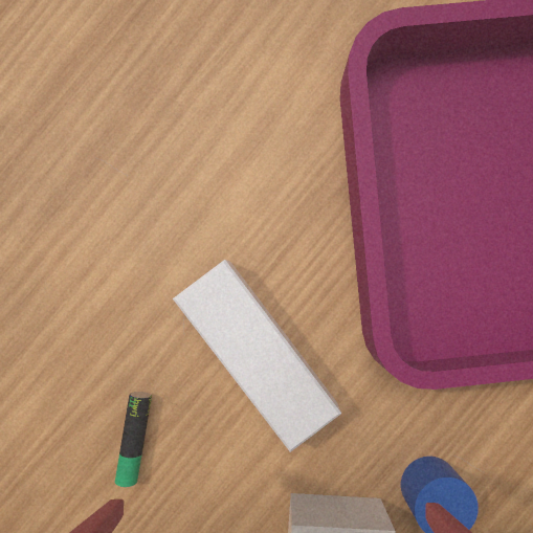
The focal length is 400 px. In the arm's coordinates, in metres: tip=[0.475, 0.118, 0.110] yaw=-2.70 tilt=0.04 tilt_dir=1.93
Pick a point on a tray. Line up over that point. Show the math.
Tray: at (470, 190)
Spot straight below the gripper: (278, 425)
Gap right in the picture ~ 0.093 m
Gap up in the picture ~ 0.121 m
Picture right, in the arm's axes = (cos(yaw), sin(yaw)) = (cos(-2.70), sin(-2.70)) = (-0.904, -0.427)
Picture up, in the arm's axes = (-sin(yaw), cos(yaw)) = (0.427, -0.904)
Move = gap right * picture right + gap up * picture up = 0.093 * (-0.904, -0.427) + 0.121 * (0.427, -0.904) = (-0.032, -0.149) m
Target = tip + move = (0.475, 0.118) + (-0.032, -0.149) = (0.443, -0.031) m
Length of the move = sqrt((-0.032)**2 + (-0.149)**2) = 0.152 m
Lined up to begin with (within 0.02 m)? 0.152 >= 0.02, so no
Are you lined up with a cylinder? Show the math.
Cylinder: at (438, 488)
Spot straight below the gripper: (278, 425)
Gap right in the picture ~ 0.074 m
Gap up in the picture ~ -0.019 m
Picture right, in the arm's axes = (cos(yaw), sin(yaw)) = (cos(-2.70), sin(-2.70)) = (-0.904, -0.427)
Picture up, in the arm's axes = (-sin(yaw), cos(yaw)) = (0.427, -0.904)
Move = gap right * picture right + gap up * picture up = 0.074 * (-0.904, -0.427) + (-0.019) * (0.427, -0.904) = (-0.075, -0.014) m
Target = tip + move = (0.475, 0.118) + (-0.075, -0.014) = (0.400, 0.104) m
Length of the move = sqrt((-0.075)**2 + (-0.014)**2) = 0.076 m
Lined up (within 0.02 m)? 0.076 >= 0.02, so no
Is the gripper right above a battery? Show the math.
Battery: at (133, 439)
Spot straight below the gripper: (278, 425)
Gap right in the picture ~ -0.069 m
Gap up in the picture ~ -0.004 m
Picture right, in the arm's axes = (cos(yaw), sin(yaw)) = (cos(-2.70), sin(-2.70)) = (-0.904, -0.427)
Picture up, in the arm's axes = (-sin(yaw), cos(yaw)) = (0.427, -0.904)
Move = gap right * picture right + gap up * picture up = -0.069 * (-0.904, -0.427) + (-0.004) * (0.427, -0.904) = (0.061, 0.033) m
Target = tip + move = (0.475, 0.118) + (0.061, 0.033) = (0.536, 0.151) m
Length of the move = sqrt(0.061**2 + 0.033**2) = 0.069 m
Lined up (within 0.02 m)? 0.069 >= 0.02, so no
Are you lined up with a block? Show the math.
Block: at (258, 354)
Spot straight below the gripper: (278, 425)
Gap right in the picture ~ -0.010 m
Gap up in the picture ~ 0.040 m
Picture right, in the arm's axes = (cos(yaw), sin(yaw)) = (cos(-2.70), sin(-2.70)) = (-0.904, -0.427)
Picture up, in the arm's axes = (-sin(yaw), cos(yaw)) = (0.427, -0.904)
Move = gap right * picture right + gap up * picture up = -0.010 * (-0.904, -0.427) + 0.040 * (0.427, -0.904) = (0.026, -0.032) m
Target = tip + move = (0.475, 0.118) + (0.026, -0.032) = (0.501, 0.086) m
Length of the move = sqrt(0.026**2 + (-0.032)**2) = 0.041 m
Lined up (within 0.02 m)? 0.041 >= 0.02, so no
